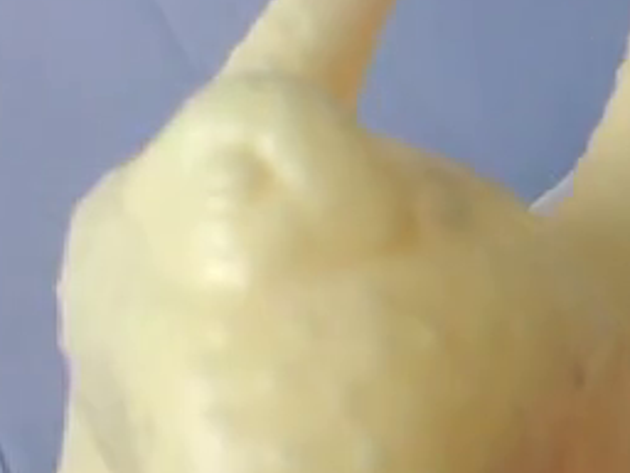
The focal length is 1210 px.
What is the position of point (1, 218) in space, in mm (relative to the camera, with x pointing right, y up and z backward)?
(-132, 8, -512)

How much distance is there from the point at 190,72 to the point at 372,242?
43.6 cm

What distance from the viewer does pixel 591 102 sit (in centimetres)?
63.9

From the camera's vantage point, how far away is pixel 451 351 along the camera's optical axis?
0.103 m

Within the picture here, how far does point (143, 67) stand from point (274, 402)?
1.437 feet

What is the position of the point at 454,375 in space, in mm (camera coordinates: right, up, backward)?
(12, -12, -102)

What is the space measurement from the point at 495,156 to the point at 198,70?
172mm

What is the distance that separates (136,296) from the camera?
0.107 metres

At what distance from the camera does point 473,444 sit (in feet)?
0.334

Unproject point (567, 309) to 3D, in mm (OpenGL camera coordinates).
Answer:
(24, -7, -117)

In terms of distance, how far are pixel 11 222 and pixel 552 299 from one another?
42.8 centimetres

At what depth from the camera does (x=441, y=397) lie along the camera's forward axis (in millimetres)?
100

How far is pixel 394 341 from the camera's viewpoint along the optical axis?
0.101 meters

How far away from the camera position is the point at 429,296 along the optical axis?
4.12 inches

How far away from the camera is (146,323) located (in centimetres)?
10.5

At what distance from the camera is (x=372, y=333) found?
0.101 meters
